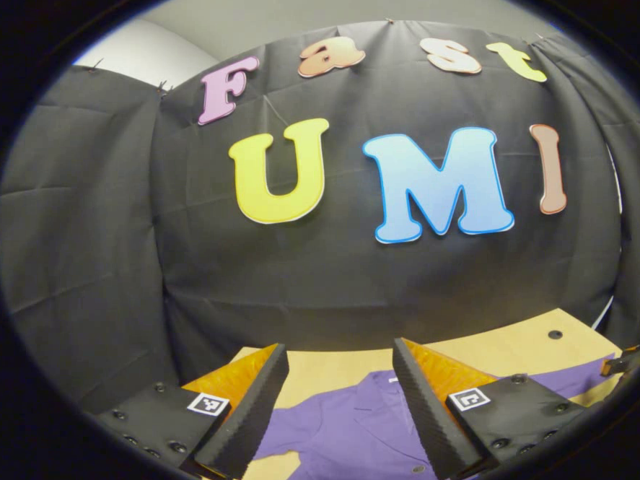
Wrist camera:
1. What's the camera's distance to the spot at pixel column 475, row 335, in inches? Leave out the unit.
20.3
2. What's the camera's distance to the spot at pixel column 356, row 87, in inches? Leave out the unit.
21.2
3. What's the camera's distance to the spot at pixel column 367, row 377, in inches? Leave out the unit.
17.7
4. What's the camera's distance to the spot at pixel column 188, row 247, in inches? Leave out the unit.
29.4
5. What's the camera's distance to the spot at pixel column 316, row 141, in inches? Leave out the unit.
23.0
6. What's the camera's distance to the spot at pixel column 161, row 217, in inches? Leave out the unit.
31.0
